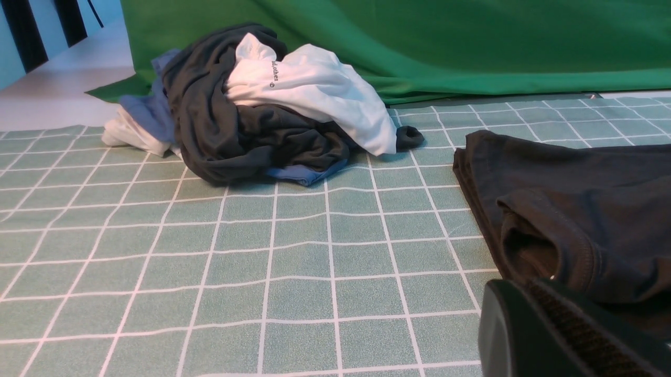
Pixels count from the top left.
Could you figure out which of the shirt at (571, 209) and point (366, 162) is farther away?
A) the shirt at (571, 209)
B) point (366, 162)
B)
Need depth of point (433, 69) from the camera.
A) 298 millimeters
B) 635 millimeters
B)
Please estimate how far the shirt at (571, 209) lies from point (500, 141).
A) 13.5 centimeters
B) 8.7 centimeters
A)
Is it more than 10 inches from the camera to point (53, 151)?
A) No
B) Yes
B)
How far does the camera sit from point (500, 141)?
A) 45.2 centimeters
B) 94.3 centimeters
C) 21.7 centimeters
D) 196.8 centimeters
A)
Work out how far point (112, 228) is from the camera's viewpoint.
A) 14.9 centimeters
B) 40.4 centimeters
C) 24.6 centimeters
B)
